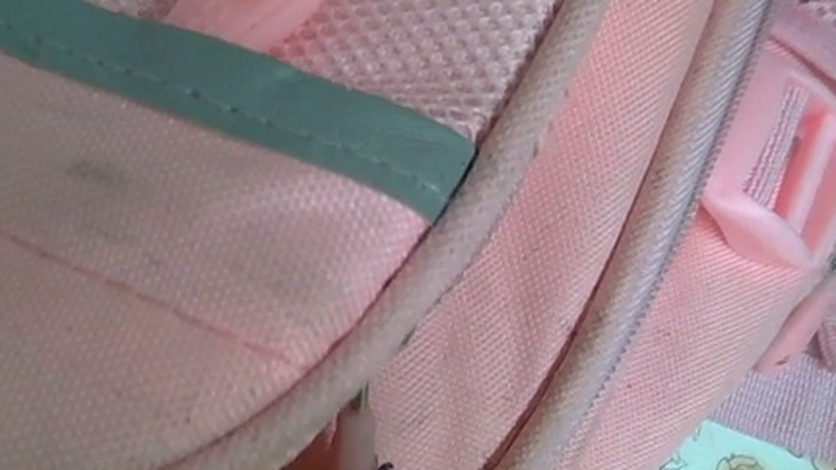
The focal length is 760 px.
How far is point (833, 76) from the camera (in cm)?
14.4
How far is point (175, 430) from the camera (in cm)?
7.2
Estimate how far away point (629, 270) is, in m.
0.11
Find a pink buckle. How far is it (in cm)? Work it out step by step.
Pixel: (792, 234)
Opposite edges: (752, 260), (823, 85)
Size in pixels = √((823 - 752)² + (260 - 85)²) = 189 px
True size ≈ 3.6 cm
Depth = focal length · true size / size in pixels = 760 · 3.6 / 189 = 14.5 cm
